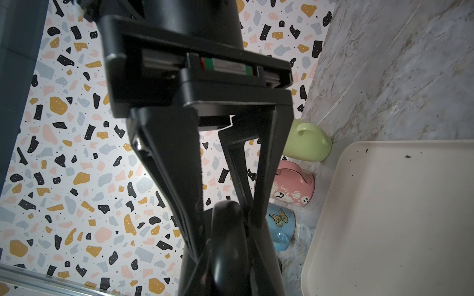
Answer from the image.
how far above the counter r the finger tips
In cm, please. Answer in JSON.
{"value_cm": 19.4}
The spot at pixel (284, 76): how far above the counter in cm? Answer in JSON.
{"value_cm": 19.1}
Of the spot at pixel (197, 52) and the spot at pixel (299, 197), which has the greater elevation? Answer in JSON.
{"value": "spot at pixel (197, 52)"}
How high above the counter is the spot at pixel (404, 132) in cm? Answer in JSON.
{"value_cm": 0.0}
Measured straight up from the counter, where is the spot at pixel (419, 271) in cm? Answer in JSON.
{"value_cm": 0.0}
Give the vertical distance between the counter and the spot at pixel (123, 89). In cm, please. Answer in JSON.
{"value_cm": 26.2}
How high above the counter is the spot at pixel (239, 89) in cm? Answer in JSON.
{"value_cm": 21.5}
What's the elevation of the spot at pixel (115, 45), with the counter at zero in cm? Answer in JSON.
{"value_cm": 25.8}
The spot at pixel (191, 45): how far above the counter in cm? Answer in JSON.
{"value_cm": 23.9}
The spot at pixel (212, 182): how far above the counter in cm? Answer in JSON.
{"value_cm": 23.2}
